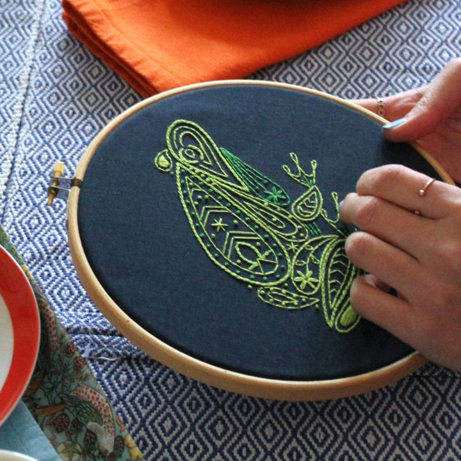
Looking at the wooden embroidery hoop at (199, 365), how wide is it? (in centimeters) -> 16.8 centimeters
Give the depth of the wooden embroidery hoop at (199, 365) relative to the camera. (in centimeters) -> 46.1 centimeters
